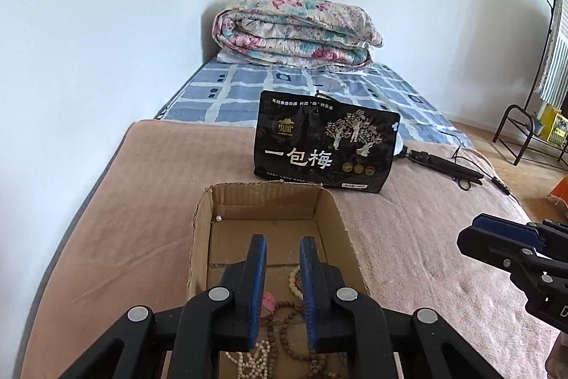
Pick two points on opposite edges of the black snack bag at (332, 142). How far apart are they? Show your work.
True span ≈ 23.3 cm
Endpoints: (255, 132), (394, 150)
Span in pixels = sqrt((394 - 255)^2 + (150 - 132)^2) = 140 px
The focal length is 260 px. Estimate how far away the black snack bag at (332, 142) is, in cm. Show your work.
Depth = focal length * true span / span in pixels = 260 * 23.3 / 140 = 43.3 cm
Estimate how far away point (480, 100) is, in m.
1.634
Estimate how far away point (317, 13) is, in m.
0.926
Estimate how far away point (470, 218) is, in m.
0.428
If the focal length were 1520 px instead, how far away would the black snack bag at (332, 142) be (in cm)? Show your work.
Depth = focal length * true span / span in pixels = 1520 * 23.3 / 140 = 253.0 cm
